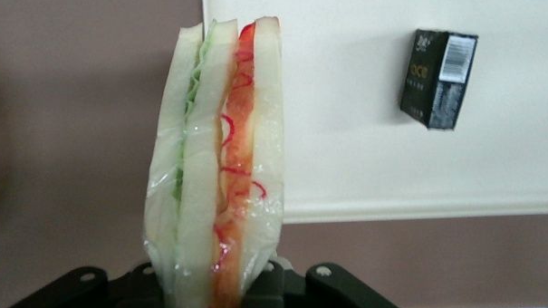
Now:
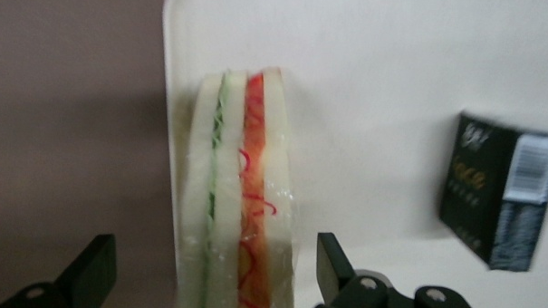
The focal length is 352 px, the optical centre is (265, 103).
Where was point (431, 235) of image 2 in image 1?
[395, 121]
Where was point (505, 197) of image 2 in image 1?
[439, 78]
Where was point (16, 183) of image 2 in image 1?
[89, 88]
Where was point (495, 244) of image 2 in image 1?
[433, 111]
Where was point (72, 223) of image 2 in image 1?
[132, 117]
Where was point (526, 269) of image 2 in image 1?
[452, 128]
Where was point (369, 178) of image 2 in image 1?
[350, 79]
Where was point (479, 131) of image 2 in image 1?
[426, 40]
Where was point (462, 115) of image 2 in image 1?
[417, 31]
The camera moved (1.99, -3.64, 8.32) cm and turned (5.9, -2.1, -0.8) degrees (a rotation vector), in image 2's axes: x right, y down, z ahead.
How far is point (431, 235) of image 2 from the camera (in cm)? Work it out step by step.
In image 1: (395, 121)
Lens distortion: small
Corrected for the turn = (395, 121) rotated by (-5.9, 2.1, 0.8) degrees = (411, 160)
Shift in y = 160 - 235 = -75 px
Pixels from centre = 160 - 103 = 57 px
Depth = (focal length × move down - pixels from centre × move ahead) / shift = (352 × (-3.64) - 57 × 8.32) / (-75) = (-1281.28 - 474.24) / (-75) = -1755.52 / (-75) = 23.4 cm
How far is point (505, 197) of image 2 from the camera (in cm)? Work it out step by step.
In image 1: (439, 78)
Lens distortion: small
Corrected for the turn = (439, 78) rotated by (-5.9, 2.1, 0.8) degrees = (455, 117)
Shift in y = 117 - 197 = -80 px
Pixels from centre = 117 - 103 = 14 px
Depth = (focal length × move down - pixels from centre × move ahead) / shift = (352 × (-3.64) - 14 × 8.32) / (-80) = (-1281.28 - 116.48) / (-80) = -1397.76 / (-80) = 17.5 cm
